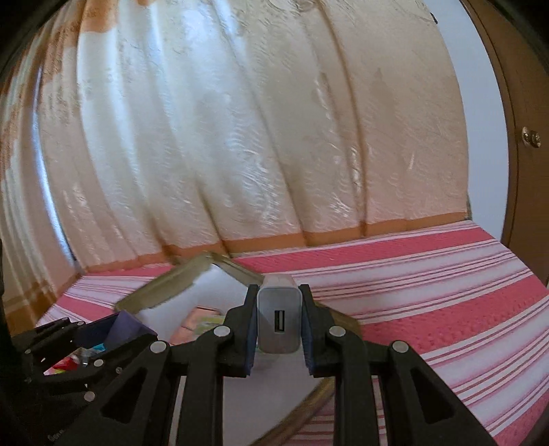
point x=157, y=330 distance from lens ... 246 mm
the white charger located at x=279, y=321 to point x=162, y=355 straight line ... 58 mm
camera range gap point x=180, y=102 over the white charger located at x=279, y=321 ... 185 mm
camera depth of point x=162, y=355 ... 60 mm
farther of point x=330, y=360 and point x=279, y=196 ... Point x=279, y=196
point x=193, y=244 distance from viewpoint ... 406 mm
